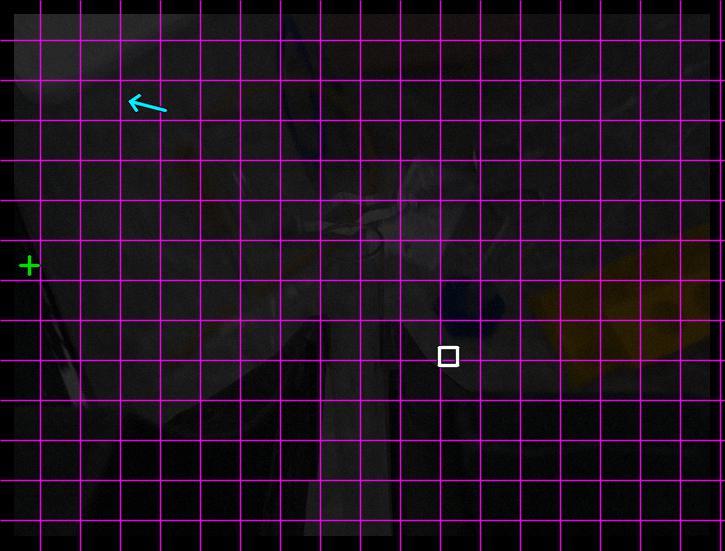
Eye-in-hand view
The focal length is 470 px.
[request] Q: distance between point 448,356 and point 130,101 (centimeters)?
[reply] 38.2 cm.
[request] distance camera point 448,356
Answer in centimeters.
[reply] 37.0 cm.
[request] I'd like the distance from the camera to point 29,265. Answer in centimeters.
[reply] 40.4 cm.
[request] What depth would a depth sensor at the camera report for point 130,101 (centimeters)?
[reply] 45.8 cm.
